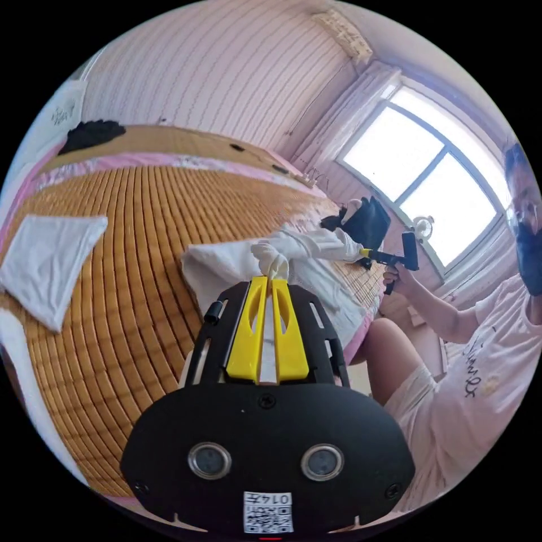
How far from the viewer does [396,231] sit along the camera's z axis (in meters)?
1.41

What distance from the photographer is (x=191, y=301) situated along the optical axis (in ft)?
0.80

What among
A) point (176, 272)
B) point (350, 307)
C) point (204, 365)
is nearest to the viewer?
point (204, 365)

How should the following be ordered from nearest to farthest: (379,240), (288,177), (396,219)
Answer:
(379,240) → (288,177) → (396,219)

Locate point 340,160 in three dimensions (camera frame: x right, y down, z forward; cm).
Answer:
(89.7, -156.6, 168.9)

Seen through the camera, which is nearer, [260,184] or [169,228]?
[169,228]

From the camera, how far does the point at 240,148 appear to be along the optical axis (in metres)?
1.00

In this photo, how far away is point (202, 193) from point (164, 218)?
191mm

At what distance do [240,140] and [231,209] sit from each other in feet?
5.17

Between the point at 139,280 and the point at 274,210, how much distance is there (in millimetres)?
532

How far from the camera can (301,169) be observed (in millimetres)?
1848

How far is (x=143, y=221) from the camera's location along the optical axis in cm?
27.7

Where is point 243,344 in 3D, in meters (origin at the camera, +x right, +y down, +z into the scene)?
(-0.014, 0.032, 0.072)

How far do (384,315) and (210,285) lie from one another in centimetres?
217.3

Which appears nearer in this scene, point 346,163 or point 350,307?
point 350,307

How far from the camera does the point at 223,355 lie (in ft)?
0.21

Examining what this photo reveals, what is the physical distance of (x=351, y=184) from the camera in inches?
63.50

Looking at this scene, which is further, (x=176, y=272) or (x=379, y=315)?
(x=379, y=315)

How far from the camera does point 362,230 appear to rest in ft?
2.19

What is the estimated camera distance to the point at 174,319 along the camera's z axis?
215 millimetres

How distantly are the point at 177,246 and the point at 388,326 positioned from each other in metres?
0.71

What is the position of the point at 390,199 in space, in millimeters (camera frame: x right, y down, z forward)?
(1424, -944, 1488)

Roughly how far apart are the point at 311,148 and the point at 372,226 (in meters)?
1.76
